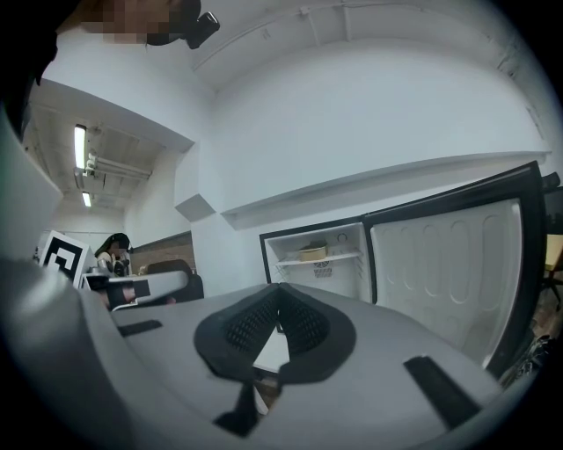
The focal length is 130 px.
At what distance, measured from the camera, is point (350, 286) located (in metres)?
0.589

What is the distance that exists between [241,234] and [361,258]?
90.0 centimetres

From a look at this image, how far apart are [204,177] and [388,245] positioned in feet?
3.771

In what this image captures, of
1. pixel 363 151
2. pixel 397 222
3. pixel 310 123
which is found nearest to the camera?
pixel 397 222

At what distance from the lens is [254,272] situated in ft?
3.388

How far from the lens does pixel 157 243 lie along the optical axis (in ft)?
5.858

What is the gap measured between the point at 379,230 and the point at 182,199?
126.1 centimetres

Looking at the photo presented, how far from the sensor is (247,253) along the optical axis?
1.064 metres

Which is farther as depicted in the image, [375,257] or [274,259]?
[274,259]

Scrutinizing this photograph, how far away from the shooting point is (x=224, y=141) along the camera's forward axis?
1.025 metres

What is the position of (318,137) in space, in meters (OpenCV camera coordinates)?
(0.232, -0.527, 0.735)

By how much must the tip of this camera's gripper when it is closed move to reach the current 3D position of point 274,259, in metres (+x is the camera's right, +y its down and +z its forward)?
(-0.020, 0.116, 0.466)

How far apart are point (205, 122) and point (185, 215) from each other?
0.962 m

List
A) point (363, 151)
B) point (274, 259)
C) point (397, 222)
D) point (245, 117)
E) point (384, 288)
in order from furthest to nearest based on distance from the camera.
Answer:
point (245, 117), point (363, 151), point (274, 259), point (384, 288), point (397, 222)

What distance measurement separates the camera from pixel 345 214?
31.81 inches

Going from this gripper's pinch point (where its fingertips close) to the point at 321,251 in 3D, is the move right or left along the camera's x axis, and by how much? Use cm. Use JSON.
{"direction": "right", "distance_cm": 16.7}

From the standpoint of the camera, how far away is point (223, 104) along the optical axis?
109.8 centimetres

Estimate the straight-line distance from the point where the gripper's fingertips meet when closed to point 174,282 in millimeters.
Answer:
124

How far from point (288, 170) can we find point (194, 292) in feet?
3.830

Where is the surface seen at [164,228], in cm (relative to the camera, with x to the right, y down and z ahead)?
(-157.7, 8.9, 146.4)

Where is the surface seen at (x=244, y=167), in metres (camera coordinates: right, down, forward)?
(-0.267, -0.401, 0.924)

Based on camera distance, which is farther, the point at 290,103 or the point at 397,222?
the point at 290,103

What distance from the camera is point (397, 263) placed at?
0.260 meters

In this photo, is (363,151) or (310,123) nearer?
(363,151)

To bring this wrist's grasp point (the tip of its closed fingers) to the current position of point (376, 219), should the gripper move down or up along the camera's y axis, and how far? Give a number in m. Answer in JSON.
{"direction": "up", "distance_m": 0.059}

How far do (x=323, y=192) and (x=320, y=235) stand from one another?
0.348 meters

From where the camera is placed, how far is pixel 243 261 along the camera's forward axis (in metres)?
1.076
